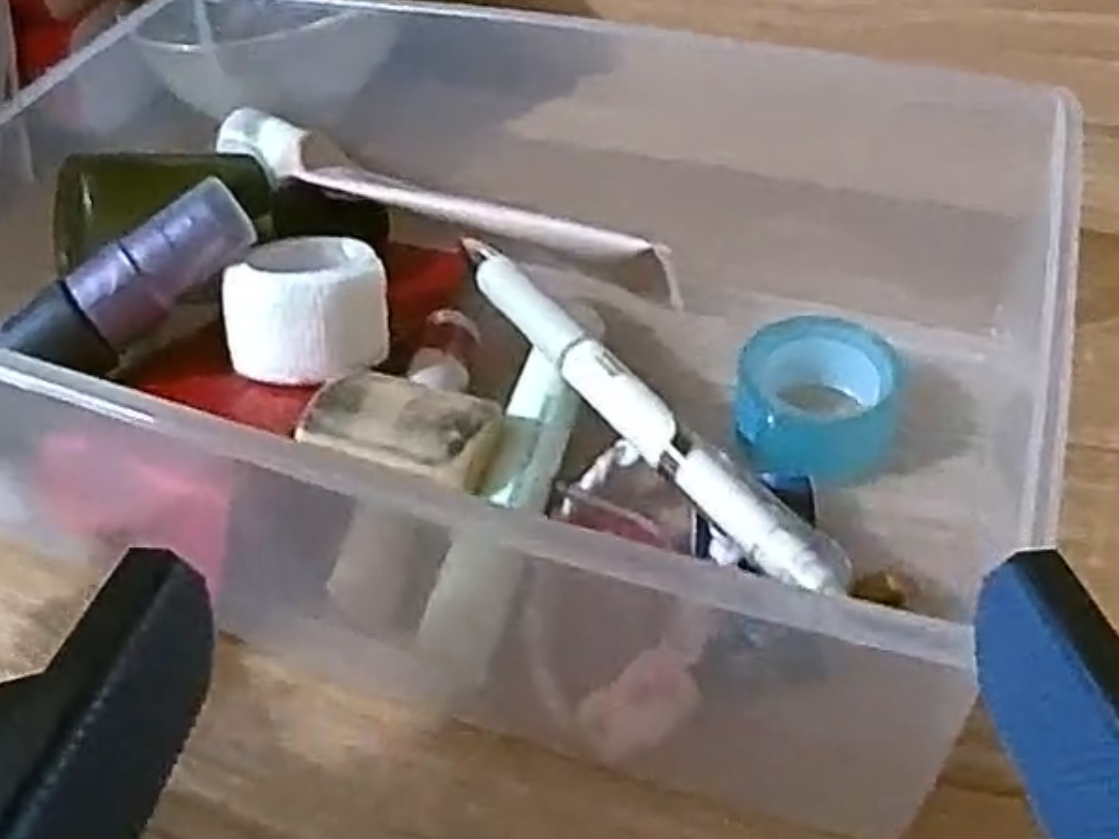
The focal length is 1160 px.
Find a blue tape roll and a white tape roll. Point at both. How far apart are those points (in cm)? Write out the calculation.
Blue tape roll: pixel (809, 383), depth ≈ 27.2 cm
White tape roll: pixel (301, 299), depth ≈ 25.5 cm
Difference across the image ≈ 11.9 cm
Depth difference = 27.2 − 25.5 = 1.7 cm
Distance = √(difference across the image² + depth difference²) = √(11.9² + 1.7²) = 12.0 cm
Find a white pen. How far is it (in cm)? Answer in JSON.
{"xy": [768, 535], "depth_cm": 22.0}
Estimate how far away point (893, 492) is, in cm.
25.8
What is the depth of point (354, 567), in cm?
18.6
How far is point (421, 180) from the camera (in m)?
0.338
